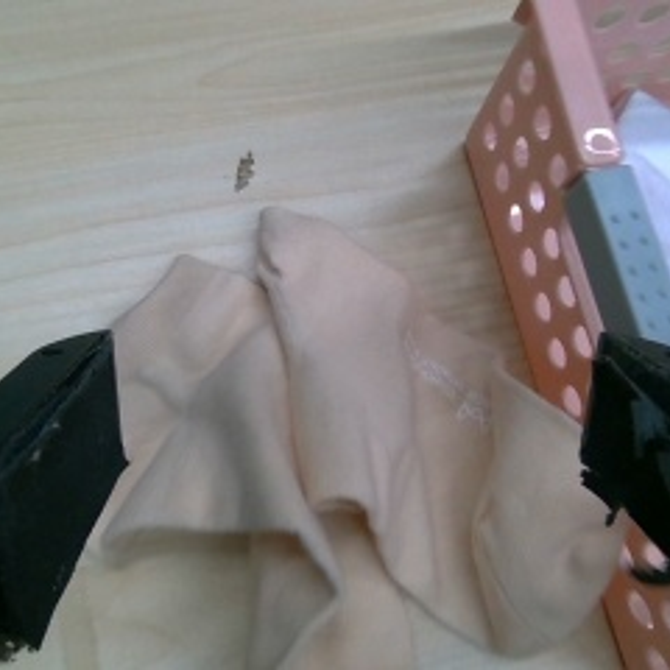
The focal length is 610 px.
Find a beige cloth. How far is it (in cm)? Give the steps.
Position in the image: (339, 439)
Edge pixels: (246, 613), (453, 333)
Apparent span = √((453 - 246)² + (613 - 333)²) = 348 px
Actual span ≈ 11.2 cm
Depth = focal length × actual span / apparent span = 610 × 11.2 / 348 = 19.6 cm
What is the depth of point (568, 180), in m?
0.14
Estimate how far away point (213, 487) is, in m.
0.19
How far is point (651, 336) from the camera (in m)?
0.12
